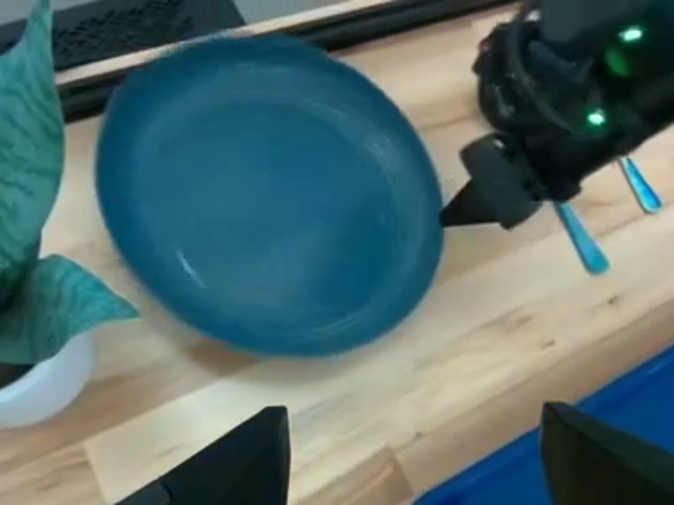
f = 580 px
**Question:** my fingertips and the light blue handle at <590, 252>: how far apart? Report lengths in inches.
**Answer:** Something like 18 in.

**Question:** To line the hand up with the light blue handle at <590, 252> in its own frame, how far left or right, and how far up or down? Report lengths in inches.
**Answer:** Move 7 in to the right and 2 in down.

